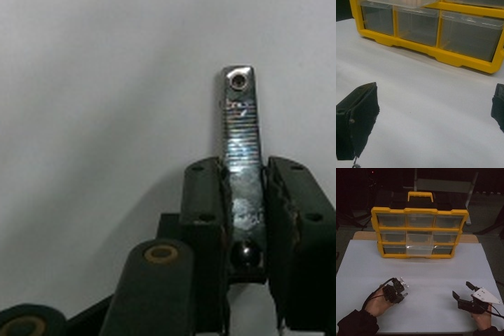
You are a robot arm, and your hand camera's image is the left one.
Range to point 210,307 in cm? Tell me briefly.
Roughly 7.6 centimetres from the viewpoint.
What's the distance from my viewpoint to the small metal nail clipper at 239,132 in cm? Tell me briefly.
Approximately 8.9 centimetres.
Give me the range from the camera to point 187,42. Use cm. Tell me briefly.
11.5 centimetres or so.
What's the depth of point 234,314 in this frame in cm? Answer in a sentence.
The camera is 10.7 centimetres from point 234,314.
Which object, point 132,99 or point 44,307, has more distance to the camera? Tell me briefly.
point 132,99
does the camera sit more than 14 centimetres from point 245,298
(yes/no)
No
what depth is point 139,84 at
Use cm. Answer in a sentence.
It's roughly 11.6 centimetres from the lens.
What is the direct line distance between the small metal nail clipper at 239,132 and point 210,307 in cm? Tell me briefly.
Looks like 3.8 centimetres.
